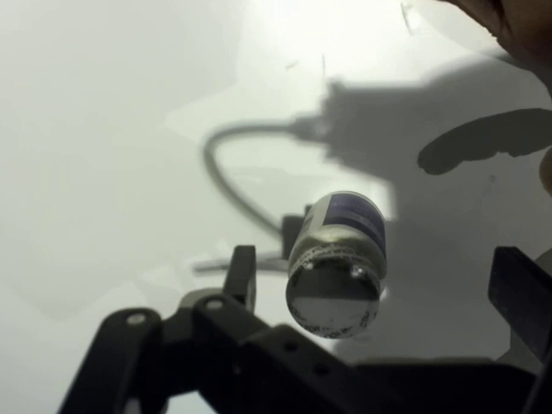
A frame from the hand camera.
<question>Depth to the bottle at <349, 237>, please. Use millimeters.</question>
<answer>199 millimeters</answer>
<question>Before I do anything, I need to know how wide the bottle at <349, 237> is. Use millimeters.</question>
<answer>45 millimeters</answer>
